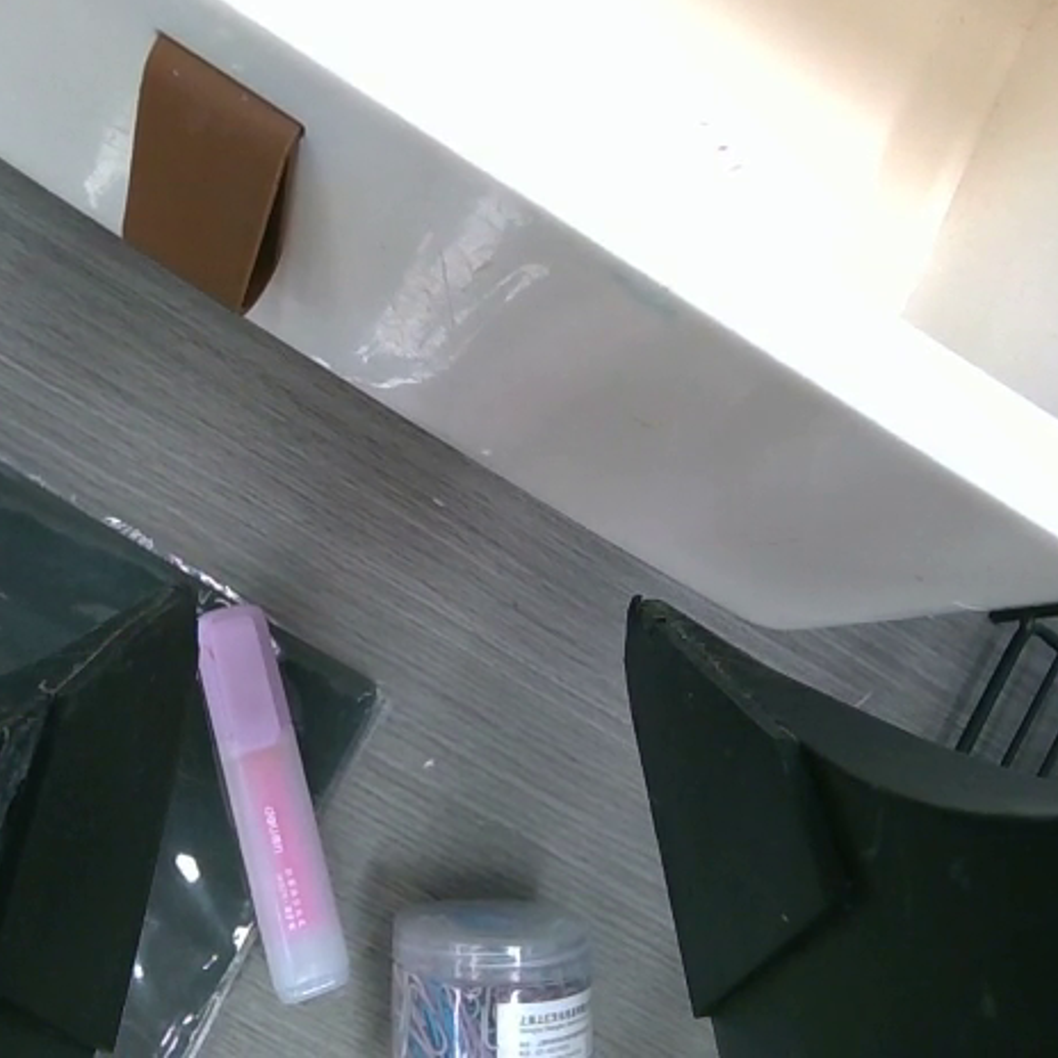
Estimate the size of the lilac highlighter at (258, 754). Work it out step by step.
Real size ≈ 11.7 cm
Edges: (224, 607), (316, 995)
Size in the image = sqrt((316 - 224)^2 + (995 - 607)^2) = 399 px
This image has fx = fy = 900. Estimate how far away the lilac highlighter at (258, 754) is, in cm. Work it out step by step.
Depth = focal length * real size / size in the image = 900 * 11.7 / 399 = 26.4 cm
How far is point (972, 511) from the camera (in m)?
0.10
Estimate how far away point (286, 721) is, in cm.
27.7
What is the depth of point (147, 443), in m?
0.30
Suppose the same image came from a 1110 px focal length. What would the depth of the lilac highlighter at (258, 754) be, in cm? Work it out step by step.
Depth = focal length * real size / size in the image = 1110 * 11.7 / 399 = 32.5 cm
